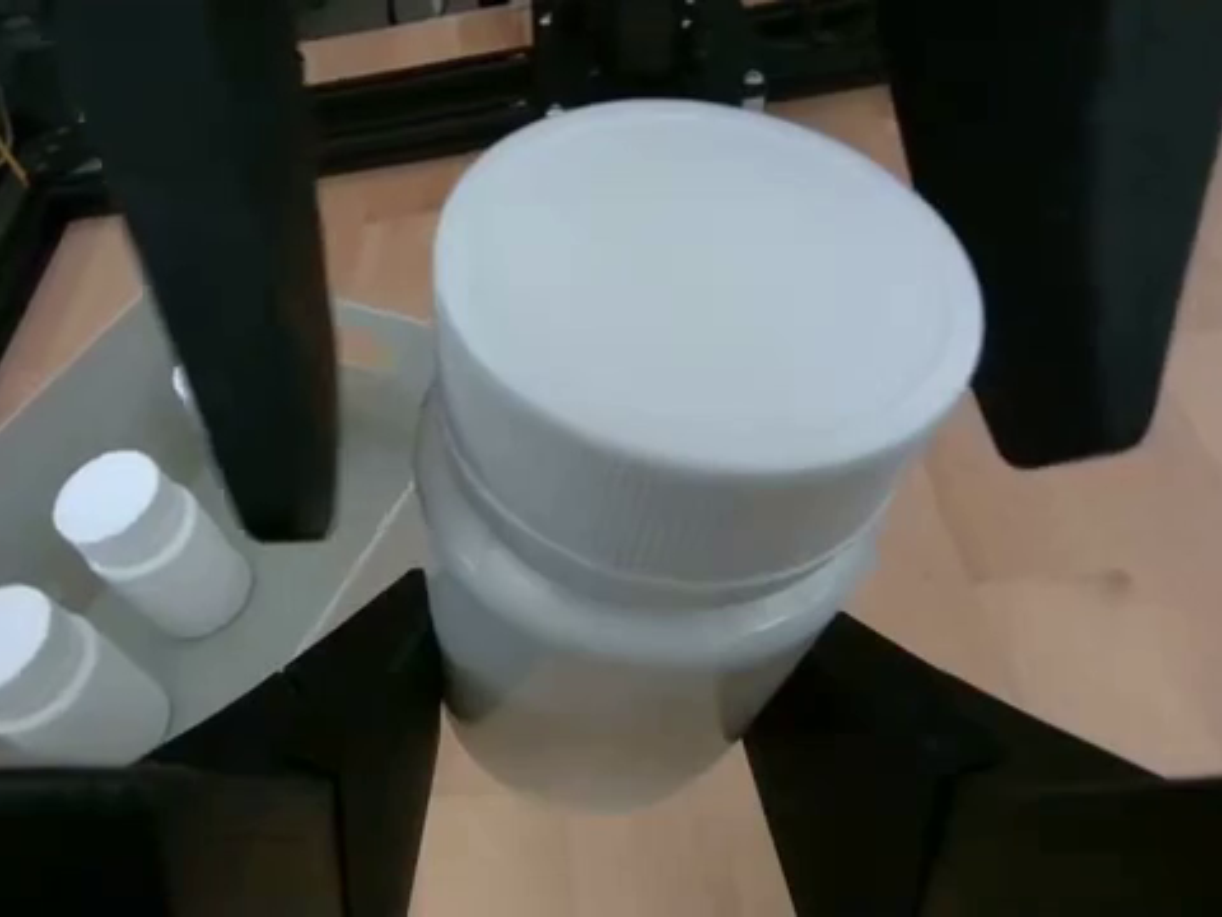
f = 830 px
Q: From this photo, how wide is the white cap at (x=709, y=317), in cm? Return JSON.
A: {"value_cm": 3.2}
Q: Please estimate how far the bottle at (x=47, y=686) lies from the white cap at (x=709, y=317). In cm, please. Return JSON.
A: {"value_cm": 24.9}
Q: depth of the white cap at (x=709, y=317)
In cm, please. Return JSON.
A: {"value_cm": 4.8}
